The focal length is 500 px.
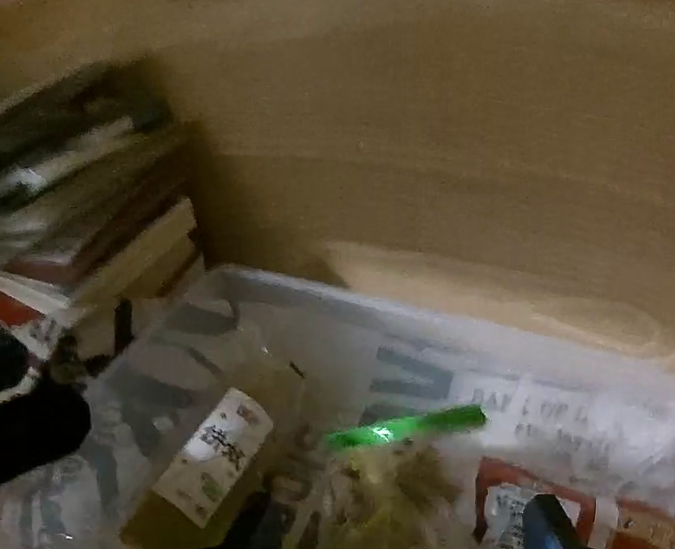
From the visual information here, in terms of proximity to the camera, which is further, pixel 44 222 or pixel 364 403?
pixel 364 403

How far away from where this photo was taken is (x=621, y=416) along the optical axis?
0.719ft

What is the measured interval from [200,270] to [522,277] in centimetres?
18.1

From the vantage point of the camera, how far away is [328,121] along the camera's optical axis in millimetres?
227

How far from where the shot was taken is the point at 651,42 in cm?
14.6

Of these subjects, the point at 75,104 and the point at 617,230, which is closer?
the point at 617,230

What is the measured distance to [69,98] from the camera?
9.22 inches

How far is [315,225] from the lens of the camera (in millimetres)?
263

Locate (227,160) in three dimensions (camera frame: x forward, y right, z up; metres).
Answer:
(0.263, -0.059, 0.063)

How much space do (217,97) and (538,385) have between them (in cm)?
22.1

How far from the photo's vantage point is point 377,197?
9.37 inches

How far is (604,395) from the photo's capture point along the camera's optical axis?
0.223 metres

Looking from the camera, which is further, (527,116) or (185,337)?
(185,337)

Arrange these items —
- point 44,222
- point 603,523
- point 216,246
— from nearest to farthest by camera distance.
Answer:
point 603,523
point 44,222
point 216,246

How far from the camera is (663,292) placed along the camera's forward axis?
7.62 inches

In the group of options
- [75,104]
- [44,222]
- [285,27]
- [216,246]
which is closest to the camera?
[44,222]

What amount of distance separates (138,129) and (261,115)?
6.4cm

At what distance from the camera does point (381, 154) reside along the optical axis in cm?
22.5

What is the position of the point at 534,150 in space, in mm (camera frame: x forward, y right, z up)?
(192, 78, 54)

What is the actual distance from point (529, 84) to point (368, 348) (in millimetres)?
154

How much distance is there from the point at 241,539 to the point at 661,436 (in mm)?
221

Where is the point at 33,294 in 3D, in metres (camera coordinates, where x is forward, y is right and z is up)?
(0.217, -0.151, -0.002)

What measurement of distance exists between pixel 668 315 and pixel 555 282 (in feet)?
0.190
